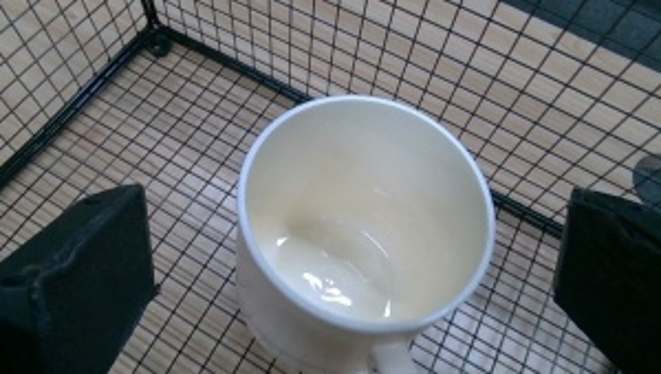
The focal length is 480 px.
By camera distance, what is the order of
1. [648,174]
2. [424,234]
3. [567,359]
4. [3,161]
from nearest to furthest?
[424,234] → [567,359] → [3,161] → [648,174]

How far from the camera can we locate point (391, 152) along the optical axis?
0.186 meters

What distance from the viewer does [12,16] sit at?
29.3 cm

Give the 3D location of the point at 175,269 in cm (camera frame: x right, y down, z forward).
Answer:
(-7.6, 4.1, 23.2)

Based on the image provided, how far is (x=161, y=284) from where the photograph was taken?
22.7 centimetres

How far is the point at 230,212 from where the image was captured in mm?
249

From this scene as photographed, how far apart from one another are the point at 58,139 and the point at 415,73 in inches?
8.40

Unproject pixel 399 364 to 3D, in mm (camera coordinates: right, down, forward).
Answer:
(20, 52, 141)

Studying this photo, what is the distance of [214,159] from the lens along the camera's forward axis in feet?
0.864

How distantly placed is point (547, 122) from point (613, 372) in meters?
0.145

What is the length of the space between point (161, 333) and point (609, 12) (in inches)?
46.28

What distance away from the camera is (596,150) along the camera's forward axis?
0.290m

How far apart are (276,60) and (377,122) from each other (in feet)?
0.472

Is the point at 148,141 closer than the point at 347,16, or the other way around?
the point at 148,141

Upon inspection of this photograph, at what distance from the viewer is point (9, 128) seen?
259 mm

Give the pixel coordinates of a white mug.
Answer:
[364,260]

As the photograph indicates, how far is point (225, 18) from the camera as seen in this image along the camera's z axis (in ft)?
1.016

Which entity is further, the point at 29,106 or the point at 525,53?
the point at 525,53
